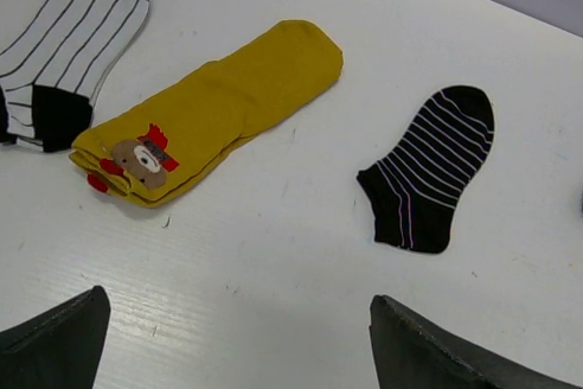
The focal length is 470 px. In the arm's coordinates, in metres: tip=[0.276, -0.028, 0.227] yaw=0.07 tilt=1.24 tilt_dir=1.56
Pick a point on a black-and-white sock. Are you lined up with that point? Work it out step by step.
Black-and-white sock: at (415, 186)
Spot straight below the gripper: (188, 367)
Offset right in the image ~ 0.199 m
Offset up in the image ~ 0.167 m
Image right, in the arm's axes = (cos(yaw), sin(yaw)) = (cos(0.07), sin(0.07)) = (0.998, 0.070)
Image up, in the arm's axes = (-sin(yaw), cos(yaw)) = (-0.070, 0.998)
Move = offset right * image right + offset up * image up = 0.199 * (0.998, 0.070) + 0.167 * (-0.070, 0.998) = (0.187, 0.181) m
Target = tip + move = (0.276, -0.028) + (0.187, 0.181) = (0.463, 0.153) m
Length of the move = sqrt(0.187**2 + 0.181**2) = 0.260 m
Lined up (within 0.02 m)? 0.260 >= 0.02, so no
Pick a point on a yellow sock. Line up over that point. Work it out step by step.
Yellow sock: at (152, 153)
Spot straight below the gripper: (188, 367)
Offset right in the image ~ -0.040 m
Offset up in the image ~ 0.171 m
Image right, in the arm's axes = (cos(yaw), sin(yaw)) = (cos(0.07), sin(0.07)) = (0.998, 0.070)
Image up, in the arm's axes = (-sin(yaw), cos(yaw)) = (-0.070, 0.998)
Move = offset right * image right + offset up * image up = -0.040 * (0.998, 0.070) + 0.171 * (-0.070, 0.998) = (-0.052, 0.168) m
Target = tip + move = (0.276, -0.028) + (-0.052, 0.168) = (0.224, 0.140) m
Length of the move = sqrt((-0.052)**2 + 0.168**2) = 0.176 m
Lined up already (within 0.02 m)? 0.176 >= 0.02, so no
